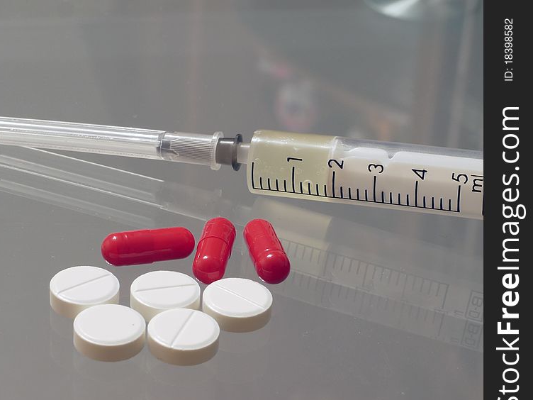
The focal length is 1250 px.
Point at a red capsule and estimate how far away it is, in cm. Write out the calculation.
Pixel: (147, 246)
Edges: (102, 250), (194, 241)
Apparent size = √((194 − 102)² + (250 − 241)²) = 92 px
Physical size ≈ 1.8 cm
Distance from the camera = focal length × physical size / apparent size = 1250 × 1.8 / 92 = 24.5 cm
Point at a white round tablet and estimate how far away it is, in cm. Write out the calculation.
Pixel: (183, 337)
Edges: (148, 334), (217, 339)
Apparent size = √((217 − 148)² + (339 − 334)²) = 69 px
Physical size ≈ 1.2 cm
Distance from the camera = focal length × physical size / apparent size = 1250 × 1.2 / 69 = 21.7 cm
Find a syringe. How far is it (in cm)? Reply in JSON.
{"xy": [279, 162], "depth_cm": 26.5}
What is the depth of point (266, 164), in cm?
26.6
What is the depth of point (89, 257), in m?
0.249
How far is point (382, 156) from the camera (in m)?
0.260
